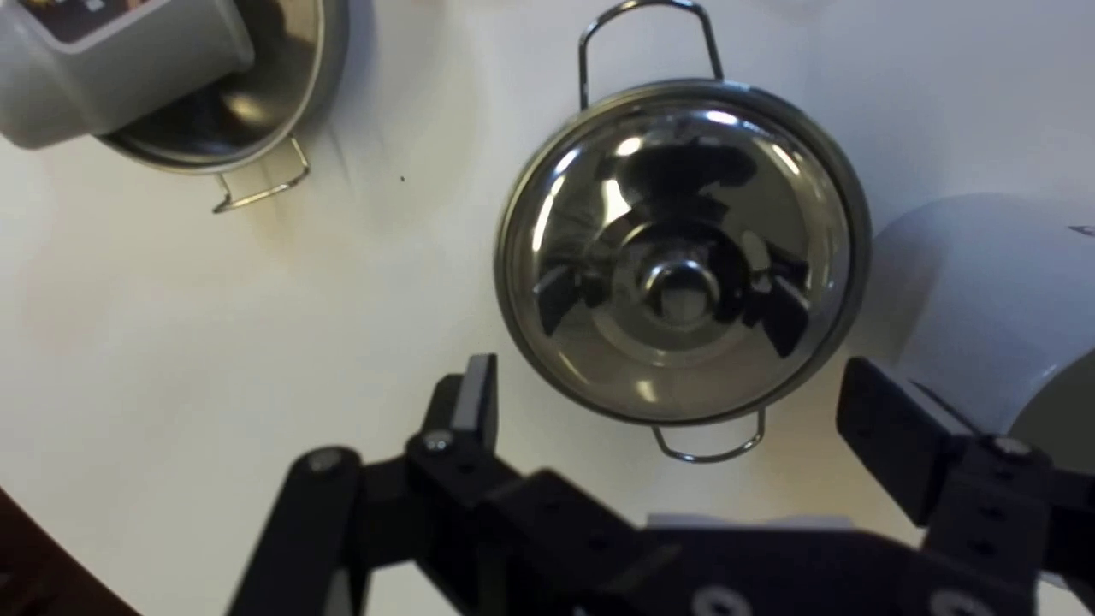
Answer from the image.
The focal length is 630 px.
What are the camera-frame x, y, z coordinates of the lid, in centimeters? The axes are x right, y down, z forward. (3.2, -1.9, 14.8)
